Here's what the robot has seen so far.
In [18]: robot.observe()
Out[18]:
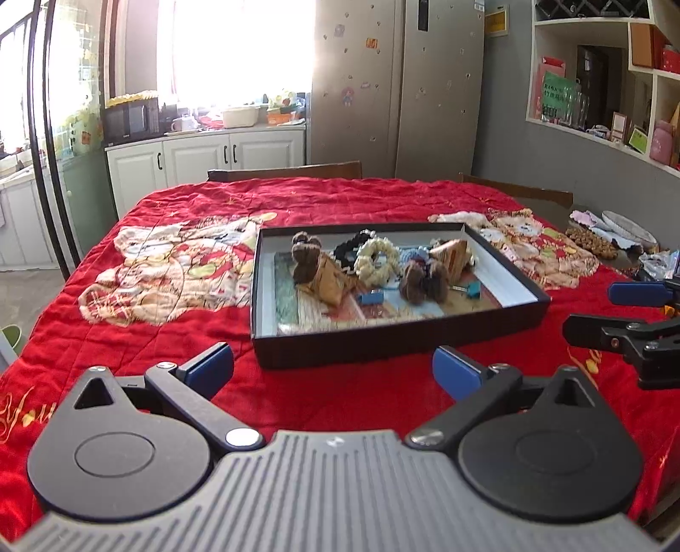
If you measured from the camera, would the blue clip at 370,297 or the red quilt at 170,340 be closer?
red quilt
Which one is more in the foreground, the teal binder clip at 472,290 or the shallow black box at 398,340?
shallow black box
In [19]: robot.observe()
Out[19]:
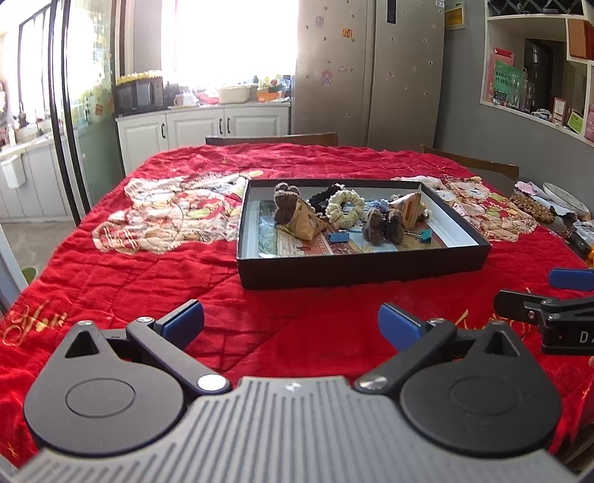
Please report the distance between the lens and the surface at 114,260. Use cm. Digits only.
31
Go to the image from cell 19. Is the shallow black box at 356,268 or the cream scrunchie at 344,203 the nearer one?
shallow black box
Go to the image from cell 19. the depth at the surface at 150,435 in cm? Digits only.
4
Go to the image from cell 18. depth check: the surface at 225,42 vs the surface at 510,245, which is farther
surface at 225,42
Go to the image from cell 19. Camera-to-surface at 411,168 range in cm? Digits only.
67
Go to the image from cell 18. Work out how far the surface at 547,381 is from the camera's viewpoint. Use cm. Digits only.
8
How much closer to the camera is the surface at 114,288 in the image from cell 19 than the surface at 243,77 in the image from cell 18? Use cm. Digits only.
162
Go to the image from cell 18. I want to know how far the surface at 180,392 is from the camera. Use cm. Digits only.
8
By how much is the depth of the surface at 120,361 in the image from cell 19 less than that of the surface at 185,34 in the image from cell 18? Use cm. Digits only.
158
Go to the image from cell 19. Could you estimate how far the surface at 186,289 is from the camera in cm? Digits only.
28
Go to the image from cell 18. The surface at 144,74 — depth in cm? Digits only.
166
